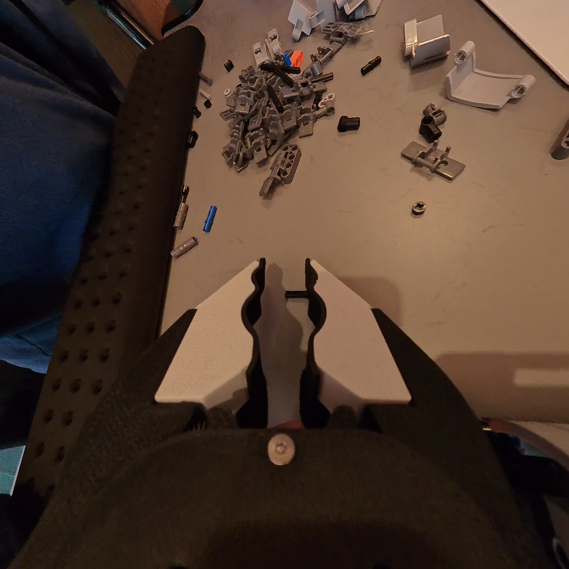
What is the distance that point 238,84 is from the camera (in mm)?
254

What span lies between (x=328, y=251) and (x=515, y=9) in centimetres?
20.8

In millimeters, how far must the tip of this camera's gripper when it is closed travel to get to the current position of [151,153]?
188

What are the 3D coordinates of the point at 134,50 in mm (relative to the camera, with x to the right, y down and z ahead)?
(-336, -523, 534)

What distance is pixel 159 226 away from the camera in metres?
0.21

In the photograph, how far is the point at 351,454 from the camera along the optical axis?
0.05 metres

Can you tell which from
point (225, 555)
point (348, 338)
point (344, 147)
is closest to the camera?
point (225, 555)

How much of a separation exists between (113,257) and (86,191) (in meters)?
0.08

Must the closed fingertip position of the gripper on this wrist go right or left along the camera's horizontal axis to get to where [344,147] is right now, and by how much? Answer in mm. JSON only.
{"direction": "right", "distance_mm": 46}

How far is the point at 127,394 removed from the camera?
6.3 cm

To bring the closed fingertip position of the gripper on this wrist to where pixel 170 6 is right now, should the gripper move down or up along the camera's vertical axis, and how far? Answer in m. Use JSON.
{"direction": "up", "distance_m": 0.408}

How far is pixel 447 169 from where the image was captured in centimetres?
14.7

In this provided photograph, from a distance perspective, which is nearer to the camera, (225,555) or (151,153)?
(225,555)

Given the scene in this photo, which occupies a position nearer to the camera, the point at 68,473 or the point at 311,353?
the point at 68,473

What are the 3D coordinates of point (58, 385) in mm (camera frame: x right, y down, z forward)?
(-175, 78, 184)

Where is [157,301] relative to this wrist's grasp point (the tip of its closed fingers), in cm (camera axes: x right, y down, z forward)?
(-10.3, 2.9, 4.0)

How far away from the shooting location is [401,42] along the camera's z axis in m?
0.19

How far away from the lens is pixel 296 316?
156mm

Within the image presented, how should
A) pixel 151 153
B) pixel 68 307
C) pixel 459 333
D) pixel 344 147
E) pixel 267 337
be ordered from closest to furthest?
pixel 459 333, pixel 267 337, pixel 344 147, pixel 68 307, pixel 151 153

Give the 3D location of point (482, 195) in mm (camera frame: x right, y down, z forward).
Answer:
(115, -52, 139)

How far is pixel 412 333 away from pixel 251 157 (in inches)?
7.37

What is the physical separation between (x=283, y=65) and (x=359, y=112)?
3.79 inches

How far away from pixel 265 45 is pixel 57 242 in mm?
285

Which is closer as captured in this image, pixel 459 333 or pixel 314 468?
pixel 314 468

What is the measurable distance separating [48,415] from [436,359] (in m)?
0.27

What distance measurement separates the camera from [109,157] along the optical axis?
257 mm

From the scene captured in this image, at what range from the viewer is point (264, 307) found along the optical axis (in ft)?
0.54
